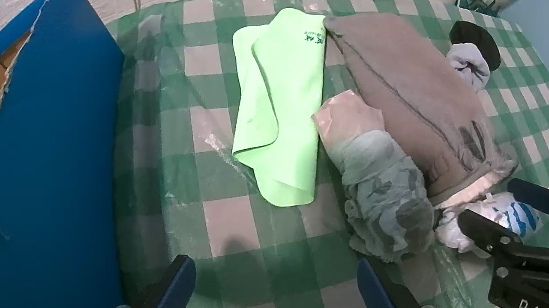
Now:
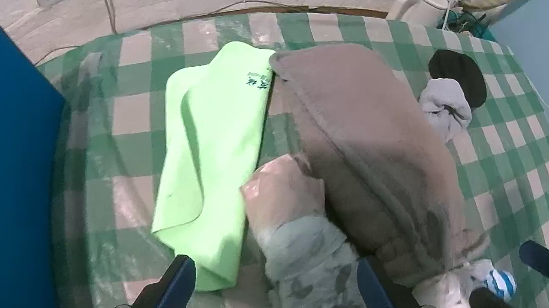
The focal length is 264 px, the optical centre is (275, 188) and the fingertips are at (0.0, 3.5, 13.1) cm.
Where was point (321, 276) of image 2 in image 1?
[396, 174]
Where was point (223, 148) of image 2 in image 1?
[291, 87]
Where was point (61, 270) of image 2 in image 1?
[126, 200]
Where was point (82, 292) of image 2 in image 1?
[150, 221]
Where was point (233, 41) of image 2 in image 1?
[287, 7]
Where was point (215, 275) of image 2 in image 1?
[295, 189]
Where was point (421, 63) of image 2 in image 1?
[443, 33]
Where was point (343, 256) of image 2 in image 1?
[408, 163]
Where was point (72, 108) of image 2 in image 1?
[136, 58]
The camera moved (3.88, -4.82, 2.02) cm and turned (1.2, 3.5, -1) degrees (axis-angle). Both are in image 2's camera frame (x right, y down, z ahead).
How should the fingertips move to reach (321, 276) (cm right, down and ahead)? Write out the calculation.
Match in image 1: (396, 174)
Lens distortion: small
Without the rotation = (396, 174) rotated by (-1.2, -3.5, 1) degrees = (377, 182)
Shift in y = 182 − 276 = -94 px
Pixels from centre = 182 − 188 = -6 px
Depth = (focal length × move down − pixels from centre × move ahead) ÷ shift = (264 × (-4.82) − (-6) × 2.02) ÷ (-94) = (-1272.48 − (-12.12)) ÷ (-94) = -1260.36 ÷ (-94) = 13.4 cm
Right of the camera ≈ 2.5 cm
Down from the camera ≈ 4.7 cm
Offset = (right, down, depth) − fingertips = (2.5, 4.7, 13.4) − (0.0, 3.5, 13.1) = (2.5, 1.2, 0.3) cm
Between the fingers? maybe
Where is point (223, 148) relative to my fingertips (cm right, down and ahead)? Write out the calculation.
Match in image 1: (291, 87)
Lens distortion: too large to triangulate
Estimated depth ≈ 17.9 cm
Right of the camera = (x − centre x) × depth ÷ focal length = (223 − 275) × 17.9 ÷ 264 = -3.5 cm
Down from the camera = (y − centre y) × depth ÷ focal length = (148 − 188) × 17.9 ÷ 264 = -2.7 cm
Offset = (right, down, depth) − fingertips = (-3.5, -2.7, 17.9) − (0.0, 3.5, 13.1) = (-3.5, -6.2, 4.8) cm
Between the fingers? no
